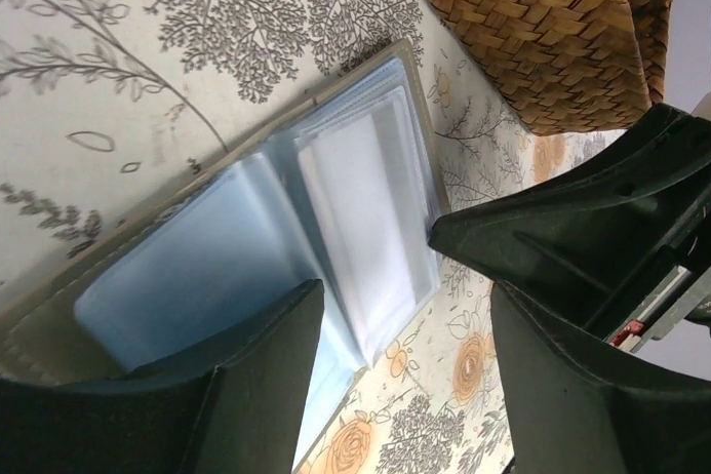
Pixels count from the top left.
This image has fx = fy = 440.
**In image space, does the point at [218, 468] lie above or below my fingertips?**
Below.

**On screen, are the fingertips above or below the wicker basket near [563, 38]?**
Below.

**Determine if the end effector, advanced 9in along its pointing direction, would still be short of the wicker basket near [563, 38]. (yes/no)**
No.

